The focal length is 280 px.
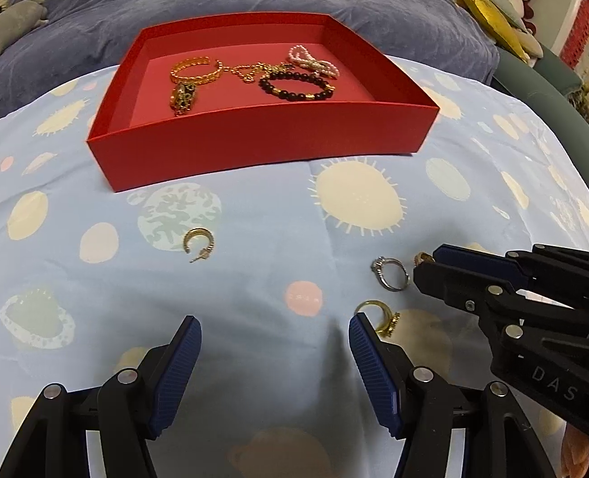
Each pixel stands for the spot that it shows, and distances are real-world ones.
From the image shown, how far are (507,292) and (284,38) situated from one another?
371mm

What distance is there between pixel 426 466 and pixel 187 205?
0.554ft

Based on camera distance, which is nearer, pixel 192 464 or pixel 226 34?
pixel 192 464

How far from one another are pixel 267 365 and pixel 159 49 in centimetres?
36.5

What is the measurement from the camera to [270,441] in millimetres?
104

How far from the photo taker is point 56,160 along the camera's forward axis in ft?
0.555

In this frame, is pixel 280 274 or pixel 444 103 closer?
pixel 280 274

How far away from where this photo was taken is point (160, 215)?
15.6 cm

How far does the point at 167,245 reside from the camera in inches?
5.79

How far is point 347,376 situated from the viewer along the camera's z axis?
125 millimetres

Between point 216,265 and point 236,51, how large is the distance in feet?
0.931

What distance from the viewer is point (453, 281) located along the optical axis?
0.117m

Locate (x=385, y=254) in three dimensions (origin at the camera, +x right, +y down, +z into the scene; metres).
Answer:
(0.056, 0.009, 0.165)

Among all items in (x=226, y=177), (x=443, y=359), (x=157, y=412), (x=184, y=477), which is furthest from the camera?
(x=226, y=177)

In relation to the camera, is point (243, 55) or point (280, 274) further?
point (243, 55)

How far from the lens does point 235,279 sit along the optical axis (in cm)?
14.3

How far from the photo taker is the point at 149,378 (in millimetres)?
70

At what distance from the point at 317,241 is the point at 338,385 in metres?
0.081

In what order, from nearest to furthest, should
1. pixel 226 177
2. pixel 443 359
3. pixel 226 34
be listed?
pixel 443 359 < pixel 226 177 < pixel 226 34

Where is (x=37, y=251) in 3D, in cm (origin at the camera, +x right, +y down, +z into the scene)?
(-17.4, 0.6, 12.9)

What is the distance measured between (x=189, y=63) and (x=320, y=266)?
10.75 inches

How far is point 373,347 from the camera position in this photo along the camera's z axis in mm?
91

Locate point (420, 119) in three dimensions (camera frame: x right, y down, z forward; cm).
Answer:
(9.5, -8.9, 17.9)
